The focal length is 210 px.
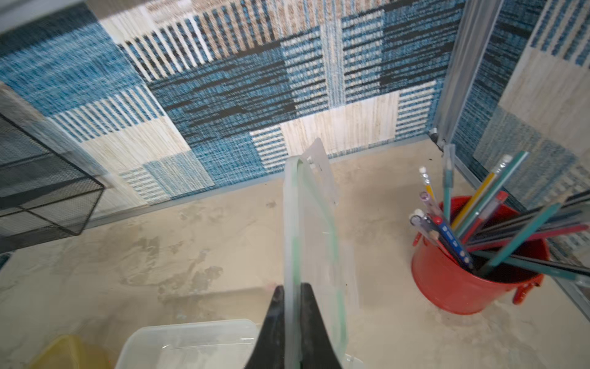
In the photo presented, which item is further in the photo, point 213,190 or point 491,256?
point 213,190

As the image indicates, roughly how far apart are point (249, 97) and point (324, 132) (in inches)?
7.00

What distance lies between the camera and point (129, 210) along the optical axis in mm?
566

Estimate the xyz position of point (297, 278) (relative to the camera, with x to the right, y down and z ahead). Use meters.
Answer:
(0.002, 0.038, 0.089)

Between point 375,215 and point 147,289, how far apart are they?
1.489 ft

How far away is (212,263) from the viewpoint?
0.40 metres

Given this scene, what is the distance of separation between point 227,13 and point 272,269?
393 millimetres

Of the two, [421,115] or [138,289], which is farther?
[421,115]

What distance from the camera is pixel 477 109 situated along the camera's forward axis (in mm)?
381

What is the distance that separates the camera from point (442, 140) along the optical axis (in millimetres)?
466

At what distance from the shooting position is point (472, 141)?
0.41 metres

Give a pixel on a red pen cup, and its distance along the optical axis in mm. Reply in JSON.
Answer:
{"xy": [463, 280], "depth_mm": 210}

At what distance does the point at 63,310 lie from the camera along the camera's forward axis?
0.42 meters

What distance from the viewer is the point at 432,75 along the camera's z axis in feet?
1.32

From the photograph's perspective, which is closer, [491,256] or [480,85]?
[491,256]

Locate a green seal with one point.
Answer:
[306,239]

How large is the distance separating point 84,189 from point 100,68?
0.980 ft

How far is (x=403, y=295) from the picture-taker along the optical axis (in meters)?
0.29

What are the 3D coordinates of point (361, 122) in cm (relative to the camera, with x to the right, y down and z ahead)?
(15.5, -12.5, 46.4)
